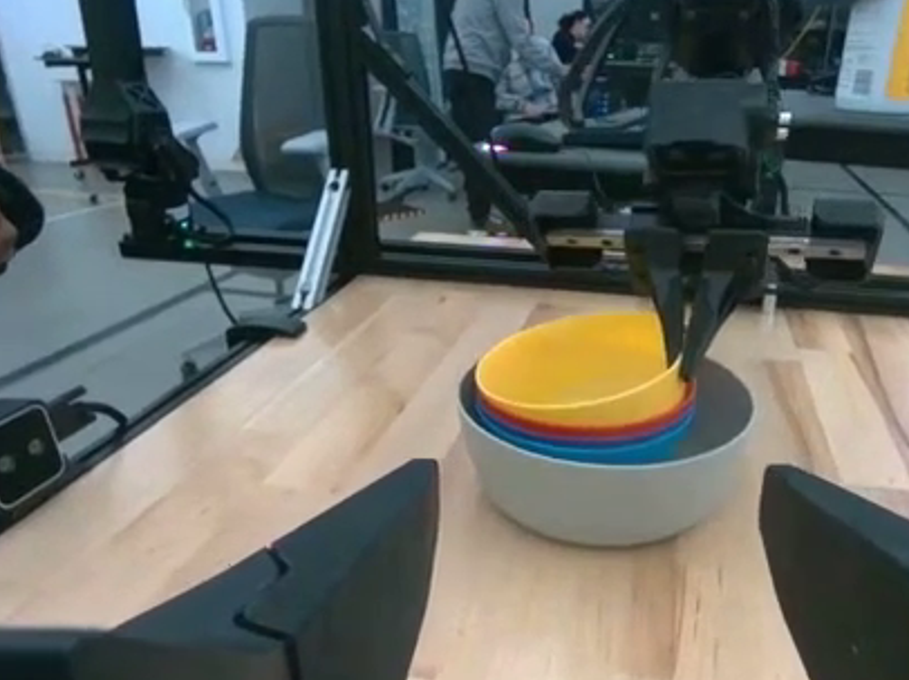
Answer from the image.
How far forward until the jaws are level with the yellow bowl at (572, 370)?
29.4 cm
What is the depth gap between the gripper fingertips and the blue bowl at (607, 450), along the approach direction only?
20.2 cm
